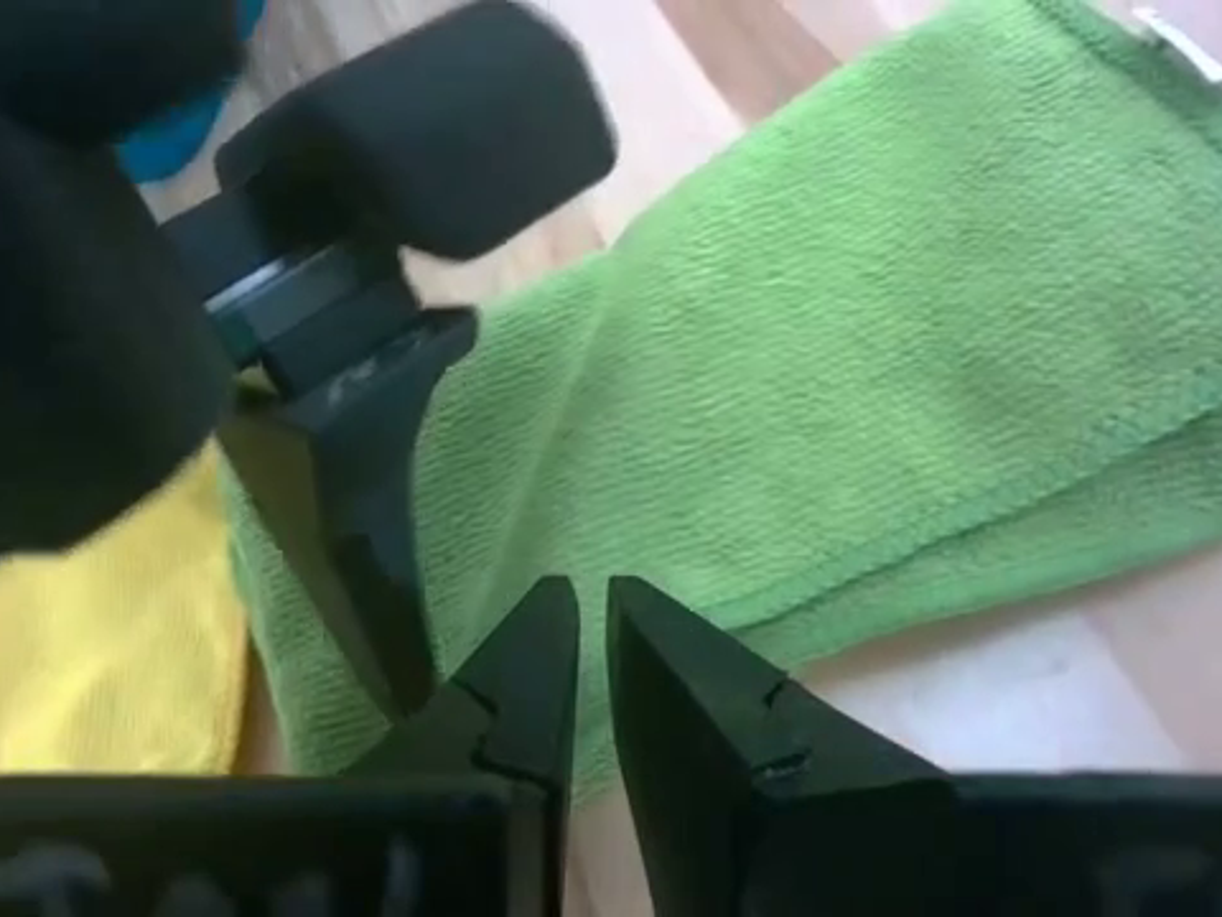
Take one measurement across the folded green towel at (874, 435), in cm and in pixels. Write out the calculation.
Real span ≈ 10.1 cm
Endpoints: (754, 132), (946, 615)
Apparent span = √((946 - 754)² + (615 - 132)²) = 520 px
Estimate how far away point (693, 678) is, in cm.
7.3
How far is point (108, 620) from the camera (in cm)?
20.7
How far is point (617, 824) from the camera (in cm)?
15.0
